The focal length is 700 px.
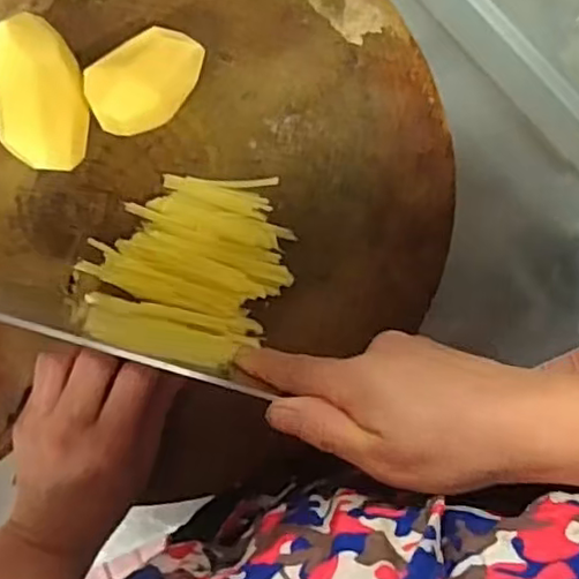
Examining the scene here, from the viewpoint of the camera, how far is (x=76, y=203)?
0.461m

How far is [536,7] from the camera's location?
0.546 m

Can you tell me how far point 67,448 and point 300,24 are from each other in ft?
0.964

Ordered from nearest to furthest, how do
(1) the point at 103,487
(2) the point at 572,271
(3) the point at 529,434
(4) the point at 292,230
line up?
(3) the point at 529,434
(1) the point at 103,487
(4) the point at 292,230
(2) the point at 572,271

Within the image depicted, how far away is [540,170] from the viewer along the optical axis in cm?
53.9

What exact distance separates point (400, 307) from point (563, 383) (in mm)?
172

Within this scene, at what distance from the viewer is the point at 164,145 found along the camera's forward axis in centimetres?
46.1

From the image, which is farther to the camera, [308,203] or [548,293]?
[548,293]

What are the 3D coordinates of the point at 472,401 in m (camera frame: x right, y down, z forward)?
(0.078, 0.047, 0.293)

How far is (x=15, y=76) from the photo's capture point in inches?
16.70

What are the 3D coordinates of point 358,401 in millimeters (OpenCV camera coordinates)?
(31, 49, 314)

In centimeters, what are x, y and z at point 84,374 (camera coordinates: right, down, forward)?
(-10.8, 4.4, 39.4)

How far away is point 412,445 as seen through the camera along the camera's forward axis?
296 millimetres

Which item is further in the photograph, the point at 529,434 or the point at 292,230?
the point at 292,230

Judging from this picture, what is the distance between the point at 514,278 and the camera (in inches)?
21.67

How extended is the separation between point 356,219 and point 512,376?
0.189 meters

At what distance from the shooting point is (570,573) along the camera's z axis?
22.0 centimetres

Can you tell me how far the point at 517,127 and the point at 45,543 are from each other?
0.433 m

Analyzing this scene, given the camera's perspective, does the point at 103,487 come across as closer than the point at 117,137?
Yes

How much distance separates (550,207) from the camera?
1.765 feet

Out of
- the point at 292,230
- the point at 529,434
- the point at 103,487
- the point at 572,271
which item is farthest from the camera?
the point at 572,271

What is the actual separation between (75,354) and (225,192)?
13.6 centimetres

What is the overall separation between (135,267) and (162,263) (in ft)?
0.054
